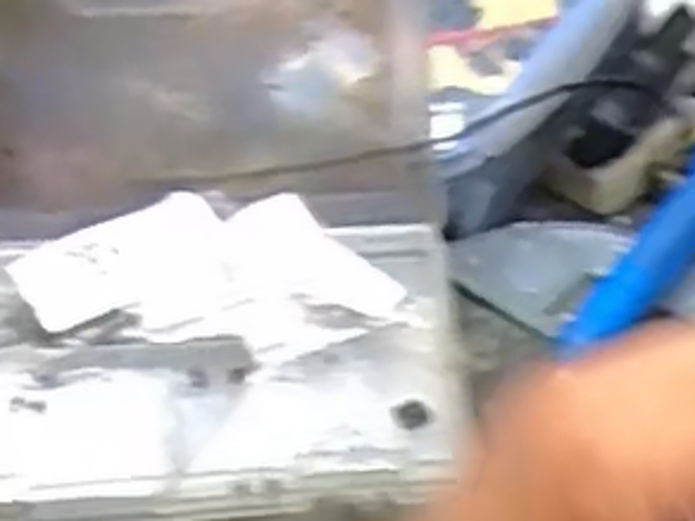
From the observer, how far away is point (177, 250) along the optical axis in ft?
2.036

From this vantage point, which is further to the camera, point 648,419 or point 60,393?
point 60,393

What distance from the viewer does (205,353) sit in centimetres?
59.5

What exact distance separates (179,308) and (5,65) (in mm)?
152

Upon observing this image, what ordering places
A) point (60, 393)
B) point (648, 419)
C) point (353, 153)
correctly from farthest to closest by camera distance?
point (353, 153)
point (60, 393)
point (648, 419)

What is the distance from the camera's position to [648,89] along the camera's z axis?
735mm

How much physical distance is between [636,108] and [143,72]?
9.74 inches

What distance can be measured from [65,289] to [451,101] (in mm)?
225

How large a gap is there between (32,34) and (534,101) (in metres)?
0.239

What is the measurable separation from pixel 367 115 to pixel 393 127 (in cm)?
1.4

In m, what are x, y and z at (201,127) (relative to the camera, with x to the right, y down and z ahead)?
(-0.069, -0.064, 0.697)

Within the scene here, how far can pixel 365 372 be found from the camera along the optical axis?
587 millimetres

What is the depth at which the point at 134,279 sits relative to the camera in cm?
61.6

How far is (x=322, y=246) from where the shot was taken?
634 millimetres

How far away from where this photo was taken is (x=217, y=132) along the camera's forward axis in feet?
2.279

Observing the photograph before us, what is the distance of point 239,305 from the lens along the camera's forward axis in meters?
0.604

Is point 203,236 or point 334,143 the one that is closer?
point 203,236

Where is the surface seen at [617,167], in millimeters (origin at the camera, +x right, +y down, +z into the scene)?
(144, -50, 758)

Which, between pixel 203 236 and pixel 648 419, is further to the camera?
pixel 203 236

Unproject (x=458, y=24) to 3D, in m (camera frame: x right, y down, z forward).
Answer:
(0.059, -0.126, 0.764)

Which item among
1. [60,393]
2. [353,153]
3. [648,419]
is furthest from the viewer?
[353,153]

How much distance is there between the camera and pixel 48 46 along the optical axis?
0.668 m

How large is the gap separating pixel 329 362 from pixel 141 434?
0.080m
